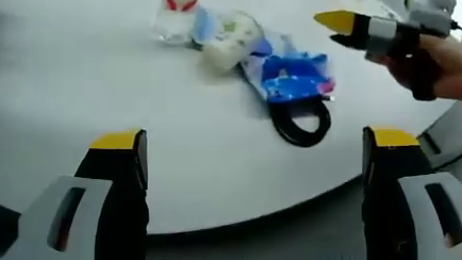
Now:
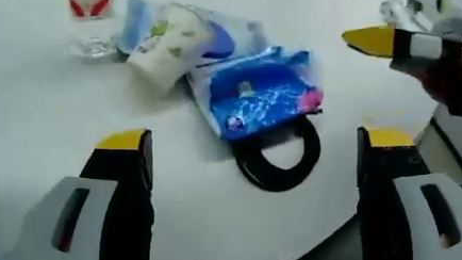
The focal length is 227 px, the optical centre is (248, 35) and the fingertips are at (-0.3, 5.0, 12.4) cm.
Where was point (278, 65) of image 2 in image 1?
[306, 61]
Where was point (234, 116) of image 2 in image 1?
[274, 89]
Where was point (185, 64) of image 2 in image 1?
[244, 53]
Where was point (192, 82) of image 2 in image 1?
[245, 65]
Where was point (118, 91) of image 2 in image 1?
[189, 67]
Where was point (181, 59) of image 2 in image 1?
[243, 48]
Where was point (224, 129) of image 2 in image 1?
[268, 96]
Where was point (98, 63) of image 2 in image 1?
[173, 46]
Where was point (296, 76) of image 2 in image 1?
[316, 71]
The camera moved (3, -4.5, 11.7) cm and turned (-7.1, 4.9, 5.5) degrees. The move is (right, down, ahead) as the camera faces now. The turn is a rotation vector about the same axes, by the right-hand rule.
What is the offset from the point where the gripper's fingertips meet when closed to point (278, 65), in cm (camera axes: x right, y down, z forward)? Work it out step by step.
In image 1: (306, 61)
Lens distortion: small
Without the rotation = (306, 61) rotated by (7.1, -4.9, -5.5) degrees = (286, 28)
Parallax in y = 28 - 65 = -37 px
Pixels from centre = 28 - 35 = -7 px
Depth = (focal length × move down - pixels from centre × move ahead) / parallax = (227 × (-4.5) - (-7) × 11.7) / (-37) = (-1021.5 - (-81.9)) / (-37) = -939.6 / (-37) = 25.4 cm
Right of the camera = (x - centre x) × depth / focal length = (278 - 248) × 25.4 / 227 = 3.4 cm
Down from the camera = (y - centre y) × depth / focal length = (65 - 35) × 25.4 / 227 = 3.4 cm
From the fingertips = (right, down, depth) - fingertips = (3.4, 3.4, 25.4) - (-0.3, 5.0, 12.4) = (3.7, -1.6, 13.0) cm
Is that point where the fingertips would close? no
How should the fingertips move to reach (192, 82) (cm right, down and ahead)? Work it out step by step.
In image 1: (245, 65)
Lens distortion: small
Without the rotation = (245, 65) rotated by (7.1, -4.9, -5.5) degrees = (227, 38)
Parallax in y = 38 - 82 = -44 px
Pixels from centre = 38 - 35 = 3 px
Depth = (focal length × move down - pixels from centre × move ahead) / parallax = (227 × (-4.5) - 3 × 11.7) / (-44) = (-1021.5 - 35.1) / (-44) = -1056.6 / (-44) = 24.0 cm
Right of the camera ≈ -6.2 cm
Down from the camera ≈ 5.1 cm
From the fingertips = (right, down, depth) - fingertips = (-6.2, 5.1, 24.0) - (-0.3, 5.0, 12.4) = (-5.9, 0.1, 11.6) cm
Is that point where the fingertips would close? no
